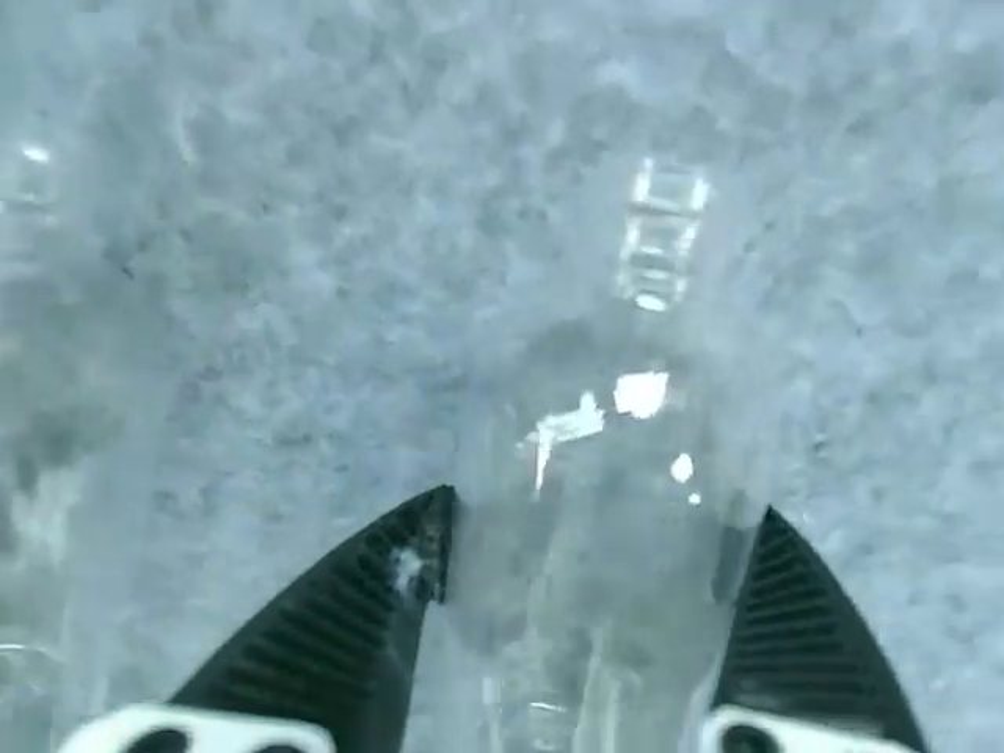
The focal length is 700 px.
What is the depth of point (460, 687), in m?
0.137
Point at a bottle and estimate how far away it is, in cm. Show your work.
Pixel: (604, 537)
Opposite edges: (463, 447), (728, 465)
Span in pixels = √((728 - 463)² + (465 - 447)²) = 266 px
Physical span ≈ 4.4 cm
Depth = focal length × physical span / span in pixels = 700 × 4.4 / 266 = 11.6 cm
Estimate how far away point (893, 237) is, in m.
0.100
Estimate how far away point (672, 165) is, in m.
0.097
